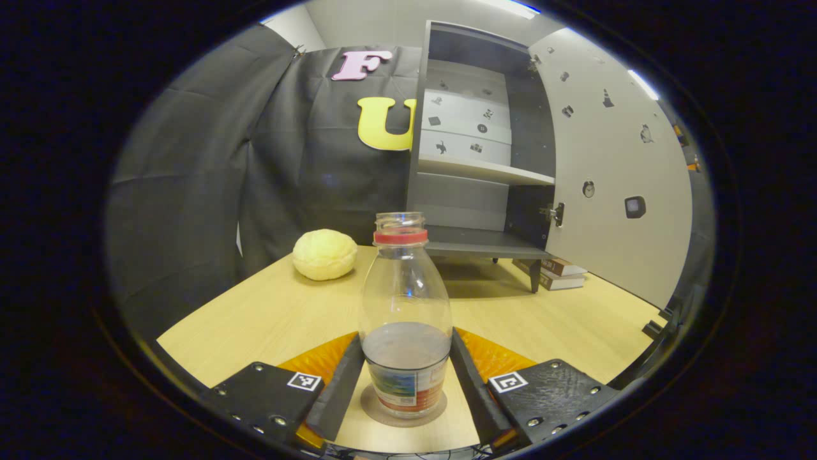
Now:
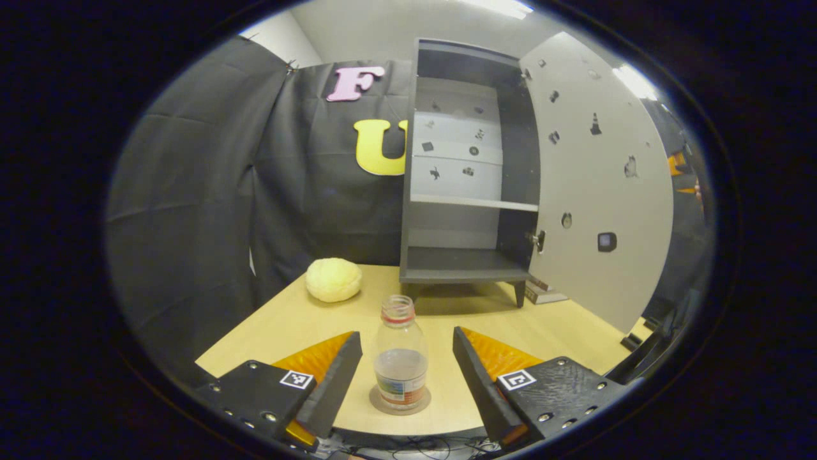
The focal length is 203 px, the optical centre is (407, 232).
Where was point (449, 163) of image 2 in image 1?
[456, 138]
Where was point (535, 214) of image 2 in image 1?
[551, 188]
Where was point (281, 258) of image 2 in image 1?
[270, 236]
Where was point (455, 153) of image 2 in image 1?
[463, 129]
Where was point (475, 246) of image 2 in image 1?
[482, 227]
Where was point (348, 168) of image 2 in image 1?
[348, 143]
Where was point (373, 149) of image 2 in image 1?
[376, 124]
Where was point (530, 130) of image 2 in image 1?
[542, 108]
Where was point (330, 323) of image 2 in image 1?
[316, 304]
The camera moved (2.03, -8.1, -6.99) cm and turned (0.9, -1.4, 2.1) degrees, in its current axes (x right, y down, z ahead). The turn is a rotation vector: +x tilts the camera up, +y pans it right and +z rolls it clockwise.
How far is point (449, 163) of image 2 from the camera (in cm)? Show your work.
In image 1: (456, 138)
Lens distortion: too large to triangulate
Depth by eye ≈ 70.0 cm
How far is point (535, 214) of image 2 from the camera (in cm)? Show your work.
In image 1: (551, 188)
Lens distortion: too large to triangulate
Depth by eye ≈ 48.5 cm
